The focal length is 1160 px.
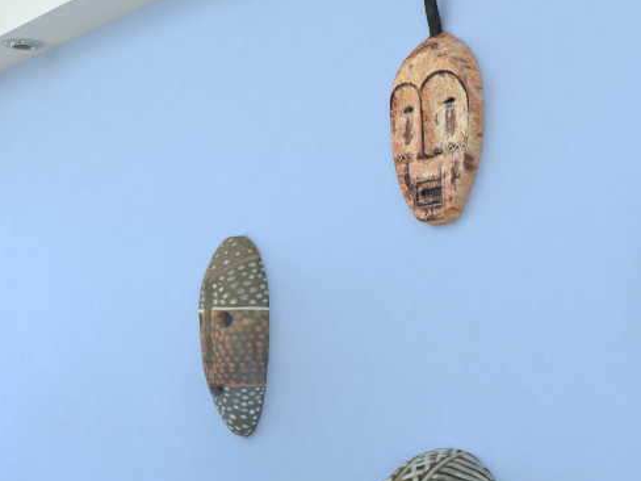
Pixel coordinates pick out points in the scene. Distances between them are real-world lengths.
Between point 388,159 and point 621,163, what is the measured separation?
67 cm

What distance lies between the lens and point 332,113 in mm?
2871

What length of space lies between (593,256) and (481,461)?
524mm

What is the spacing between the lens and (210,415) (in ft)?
10.7

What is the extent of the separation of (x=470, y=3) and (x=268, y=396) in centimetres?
115

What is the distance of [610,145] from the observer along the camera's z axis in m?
2.21

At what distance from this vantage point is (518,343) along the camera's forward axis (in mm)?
2374

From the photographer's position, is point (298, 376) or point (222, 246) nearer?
point (298, 376)

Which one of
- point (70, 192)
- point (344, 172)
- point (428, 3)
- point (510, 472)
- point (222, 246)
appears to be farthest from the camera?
point (70, 192)

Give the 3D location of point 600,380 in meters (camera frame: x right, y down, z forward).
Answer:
(0.54, 0.27, 2.20)

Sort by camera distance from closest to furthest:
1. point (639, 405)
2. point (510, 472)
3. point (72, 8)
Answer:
point (639, 405)
point (510, 472)
point (72, 8)

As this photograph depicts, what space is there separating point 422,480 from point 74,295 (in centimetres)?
184

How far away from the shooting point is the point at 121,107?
145 inches

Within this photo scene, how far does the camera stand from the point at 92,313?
380cm

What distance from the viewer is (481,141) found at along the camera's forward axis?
8.11 ft

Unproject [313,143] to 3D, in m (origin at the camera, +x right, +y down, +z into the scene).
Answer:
(-0.02, -0.24, 2.93)

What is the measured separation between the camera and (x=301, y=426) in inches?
116

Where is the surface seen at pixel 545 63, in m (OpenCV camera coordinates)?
(0.45, -0.35, 2.34)

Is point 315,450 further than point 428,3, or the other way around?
point 315,450

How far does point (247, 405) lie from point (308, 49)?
3.03ft

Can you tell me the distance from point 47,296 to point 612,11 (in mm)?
2439

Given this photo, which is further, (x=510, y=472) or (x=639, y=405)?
(x=510, y=472)

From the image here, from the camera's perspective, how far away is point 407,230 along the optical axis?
2.65m
